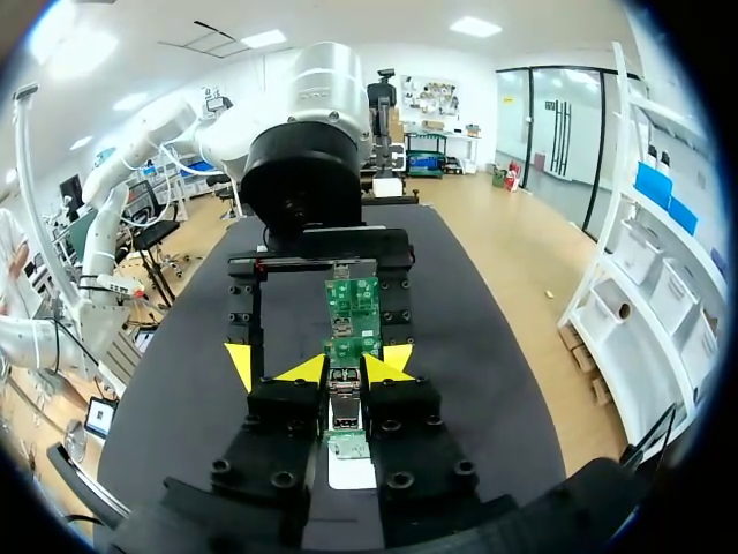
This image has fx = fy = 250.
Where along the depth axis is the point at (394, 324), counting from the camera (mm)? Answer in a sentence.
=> From where the picture was taken, the point at (394, 324) is about 153 mm away.
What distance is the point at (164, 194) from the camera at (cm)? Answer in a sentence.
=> The point at (164, 194) lies at roughly 339.9 cm from the camera.
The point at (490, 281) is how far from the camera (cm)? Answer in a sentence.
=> The distance from the camera to the point at (490, 281) is 154.1 cm.
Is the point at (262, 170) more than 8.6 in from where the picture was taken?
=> No
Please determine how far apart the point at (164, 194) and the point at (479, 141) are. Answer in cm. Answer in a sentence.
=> The 3D distance between the point at (164, 194) and the point at (479, 141) comes to 595.4 cm.
